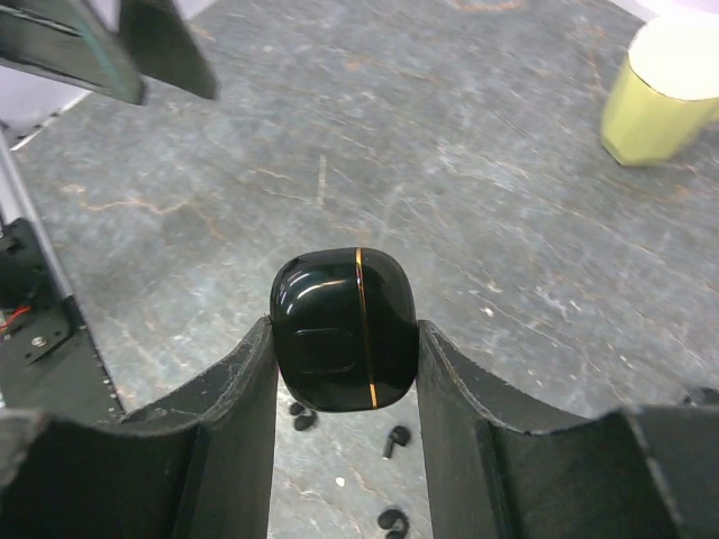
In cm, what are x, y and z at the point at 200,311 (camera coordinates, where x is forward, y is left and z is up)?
(47.3, 16.9, -4.4)

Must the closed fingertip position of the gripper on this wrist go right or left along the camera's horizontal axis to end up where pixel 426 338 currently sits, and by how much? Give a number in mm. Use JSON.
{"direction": "right", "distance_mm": 21}

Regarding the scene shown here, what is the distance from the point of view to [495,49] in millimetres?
509

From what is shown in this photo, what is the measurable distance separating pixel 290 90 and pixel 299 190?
14.9cm

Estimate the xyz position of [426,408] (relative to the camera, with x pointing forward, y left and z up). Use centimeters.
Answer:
(12.2, -1.9, -3.8)

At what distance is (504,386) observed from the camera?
91 millimetres

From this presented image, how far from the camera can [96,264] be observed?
52.5 centimetres

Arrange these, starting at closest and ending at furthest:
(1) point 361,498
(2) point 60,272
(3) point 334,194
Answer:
(1) point 361,498 < (3) point 334,194 < (2) point 60,272

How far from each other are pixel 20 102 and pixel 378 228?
60.5cm

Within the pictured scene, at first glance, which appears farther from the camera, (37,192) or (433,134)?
(37,192)

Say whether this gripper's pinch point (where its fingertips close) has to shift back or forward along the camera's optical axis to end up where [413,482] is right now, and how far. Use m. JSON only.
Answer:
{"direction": "forward", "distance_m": 0.224}

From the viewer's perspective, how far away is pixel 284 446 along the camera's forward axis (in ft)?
1.332

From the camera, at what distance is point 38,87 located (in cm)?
65.6

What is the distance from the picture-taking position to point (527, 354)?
38.9 cm

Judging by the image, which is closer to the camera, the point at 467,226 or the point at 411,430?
the point at 411,430

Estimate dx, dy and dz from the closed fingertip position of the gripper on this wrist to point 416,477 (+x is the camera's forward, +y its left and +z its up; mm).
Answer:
(225, -52, -157)

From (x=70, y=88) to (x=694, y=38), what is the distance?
794 mm

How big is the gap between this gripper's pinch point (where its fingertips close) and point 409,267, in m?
0.297

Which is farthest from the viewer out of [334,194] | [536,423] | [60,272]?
[60,272]

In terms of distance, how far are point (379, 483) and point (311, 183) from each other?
0.316 meters

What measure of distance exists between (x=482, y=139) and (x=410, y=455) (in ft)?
1.075

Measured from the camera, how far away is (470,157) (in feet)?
1.535

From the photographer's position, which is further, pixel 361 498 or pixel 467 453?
pixel 361 498

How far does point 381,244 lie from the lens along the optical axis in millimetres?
455

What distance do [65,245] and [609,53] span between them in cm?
67.8

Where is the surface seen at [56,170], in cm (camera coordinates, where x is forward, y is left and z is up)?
(59.4, 41.1, 13.7)

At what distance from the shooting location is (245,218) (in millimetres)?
501
